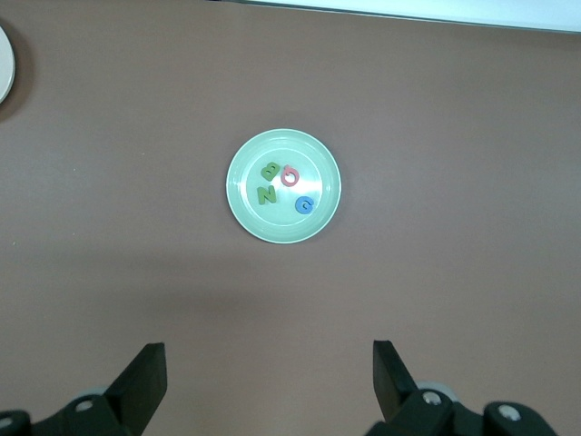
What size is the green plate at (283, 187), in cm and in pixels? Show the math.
Actual span ≈ 20.0 cm
Edges: (283, 129), (283, 243)
Apparent span = 243 - 129 = 114 px
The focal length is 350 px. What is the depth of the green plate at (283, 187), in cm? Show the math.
Depth = focal length · actual span / apparent span = 350 · 20.0 / 114 = 61.4 cm
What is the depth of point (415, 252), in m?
0.641
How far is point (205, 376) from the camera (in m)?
0.628
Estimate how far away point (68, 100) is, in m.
0.614
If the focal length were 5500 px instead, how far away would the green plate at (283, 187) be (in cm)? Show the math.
Depth = focal length · actual span / apparent span = 5500 · 20.0 / 114 = 964.9 cm
